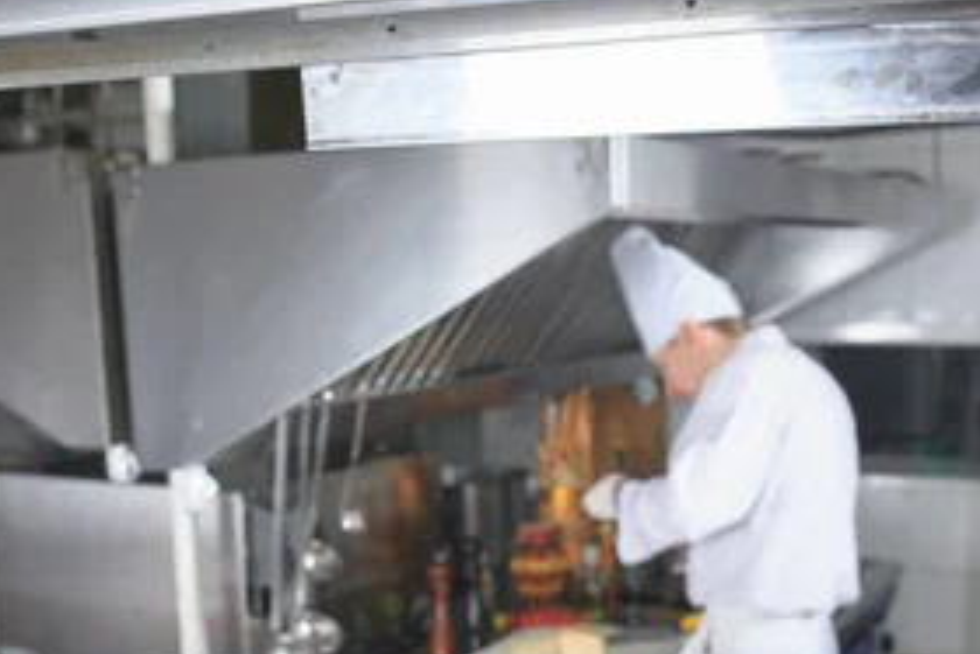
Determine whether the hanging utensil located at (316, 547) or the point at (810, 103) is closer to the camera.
point at (810, 103)
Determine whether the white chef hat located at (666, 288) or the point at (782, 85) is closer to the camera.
point at (782, 85)
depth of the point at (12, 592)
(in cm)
248.8
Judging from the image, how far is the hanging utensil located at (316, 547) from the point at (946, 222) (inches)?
61.4
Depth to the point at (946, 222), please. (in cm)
344.6
